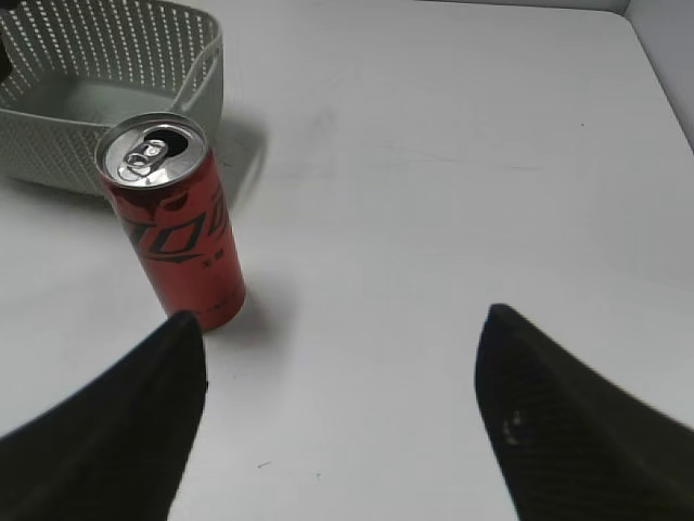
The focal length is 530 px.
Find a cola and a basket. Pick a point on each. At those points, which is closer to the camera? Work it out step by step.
Cola: at (174, 217), depth ≈ 26.3 cm
Basket: at (108, 75), depth ≈ 49.3 cm
Comparison: 26.3 < 49.3
Answer: cola
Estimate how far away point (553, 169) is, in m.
0.46
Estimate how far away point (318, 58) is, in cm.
55.3
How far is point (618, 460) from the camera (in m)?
0.07
